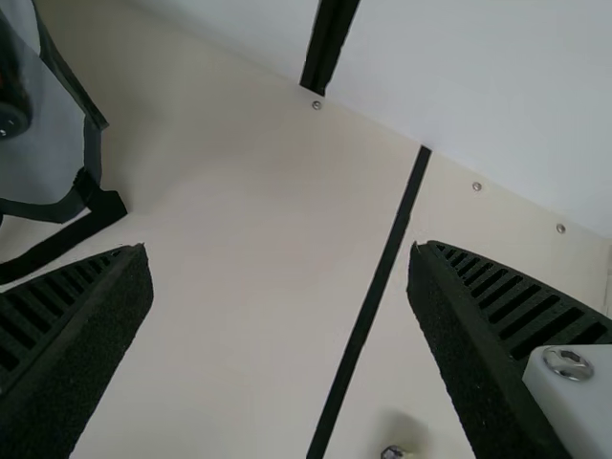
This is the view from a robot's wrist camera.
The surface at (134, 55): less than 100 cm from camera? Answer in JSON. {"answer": true}
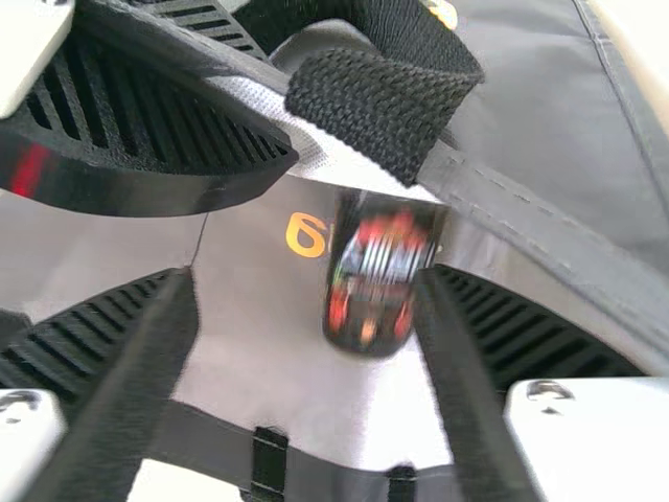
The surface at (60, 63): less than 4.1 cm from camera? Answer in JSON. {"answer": false}
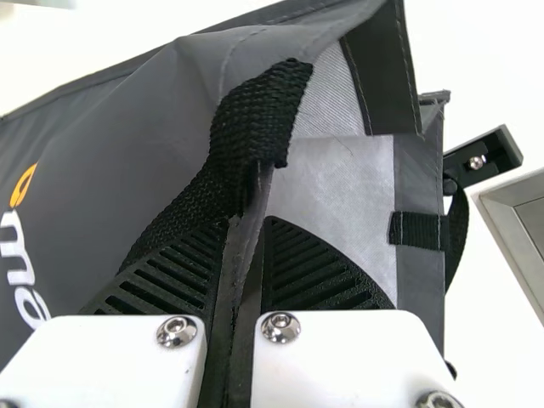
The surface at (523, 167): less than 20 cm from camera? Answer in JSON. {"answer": false}
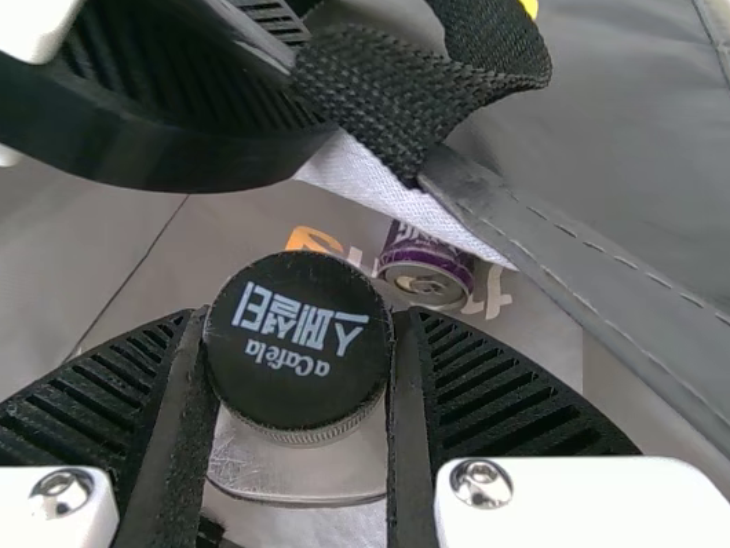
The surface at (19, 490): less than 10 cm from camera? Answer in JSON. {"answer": true}
